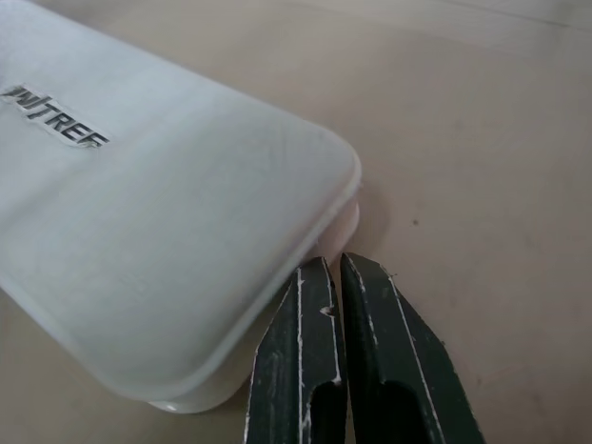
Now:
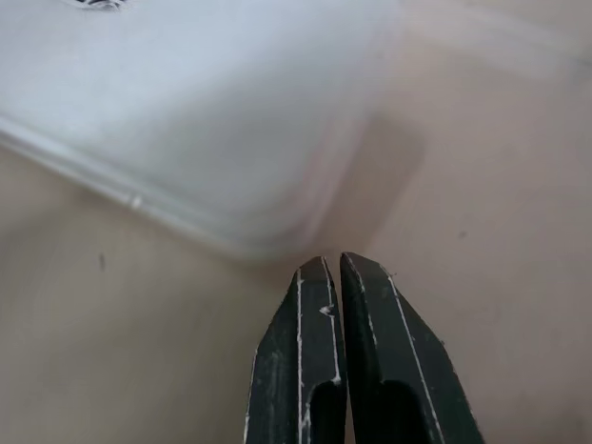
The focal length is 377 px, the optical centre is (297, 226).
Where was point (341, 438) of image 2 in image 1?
on the gripper
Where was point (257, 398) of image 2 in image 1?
on the gripper
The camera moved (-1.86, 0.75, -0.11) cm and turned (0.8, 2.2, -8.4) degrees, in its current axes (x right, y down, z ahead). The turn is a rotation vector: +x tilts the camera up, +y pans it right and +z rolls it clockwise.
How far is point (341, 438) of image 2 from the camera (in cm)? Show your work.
Same point in image 1: it moves with the camera, so can't triangulate
Depth by eye ~ 6.3 cm
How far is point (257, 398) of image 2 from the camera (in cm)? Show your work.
Same point in image 1: it moves with the camera, so can't triangulate
Depth by eye ~ 5.8 cm
